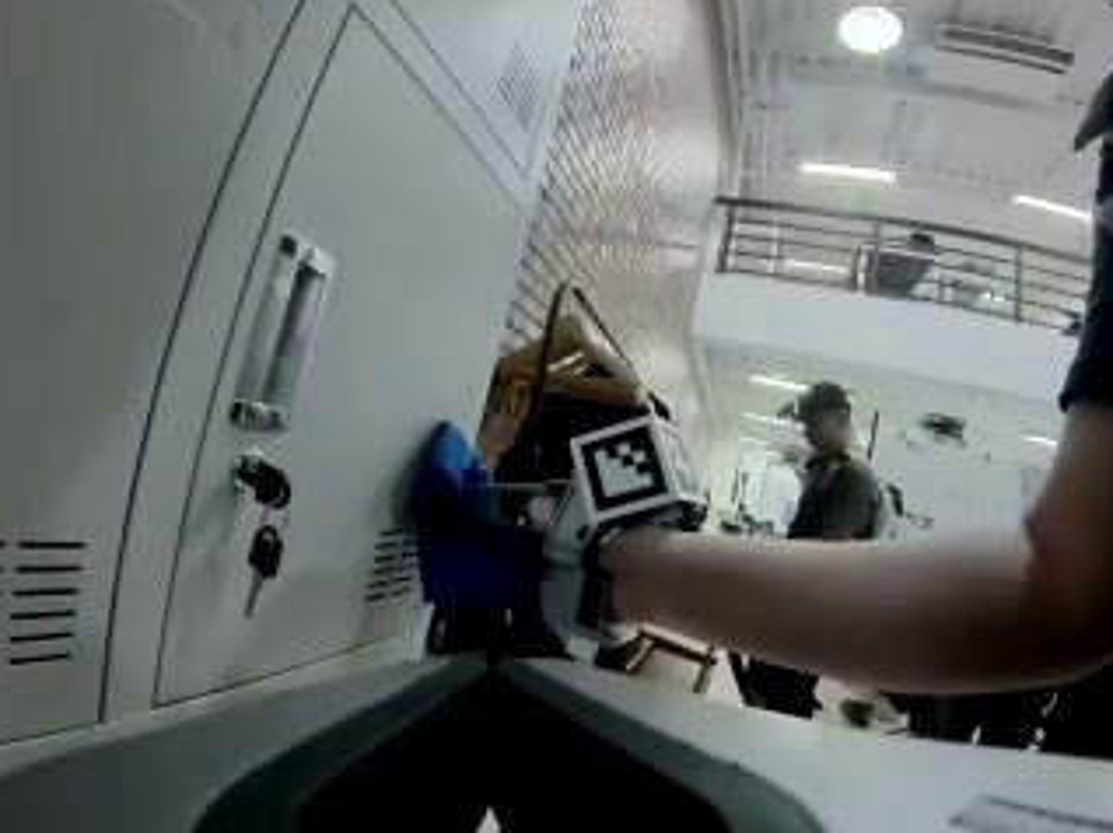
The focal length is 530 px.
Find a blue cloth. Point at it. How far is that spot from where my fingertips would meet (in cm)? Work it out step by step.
Where the fingertips would meet: at (522, 650), depth ≈ 11.0 cm
Blue cloth: at (474, 558), depth ≈ 42.9 cm
Forward = object depth - fingertip depth = 42.9 - 11.0 = 31.9 cm
Right of the fingertips ≈ -1.8 cm
Down from the fingertips ≈ 7.2 cm
Straight-line distance = √(forward² + right² + down²) = √(31.9² + (-1.8)² + 7.2²) = 32.8 cm
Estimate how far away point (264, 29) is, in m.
0.222
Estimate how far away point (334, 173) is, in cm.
28.8
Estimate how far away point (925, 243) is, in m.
3.965
